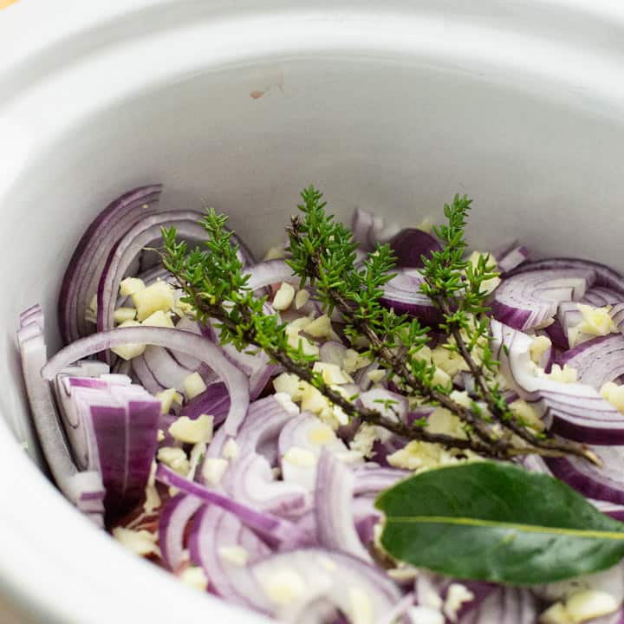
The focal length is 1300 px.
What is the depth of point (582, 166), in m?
0.40
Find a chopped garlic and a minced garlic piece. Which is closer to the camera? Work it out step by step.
Chopped garlic: pixel (592, 323), depth ≈ 38.7 cm
Minced garlic piece: pixel (192, 429), depth ≈ 35.1 cm
Comparison: 35.1 < 38.7
Closer to the camera: minced garlic piece
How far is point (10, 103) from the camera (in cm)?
36.4
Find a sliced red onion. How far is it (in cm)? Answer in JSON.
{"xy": [170, 342], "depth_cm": 36.9}
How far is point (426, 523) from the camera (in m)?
0.31
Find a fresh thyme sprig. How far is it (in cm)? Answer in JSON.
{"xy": [364, 321], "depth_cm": 35.8}
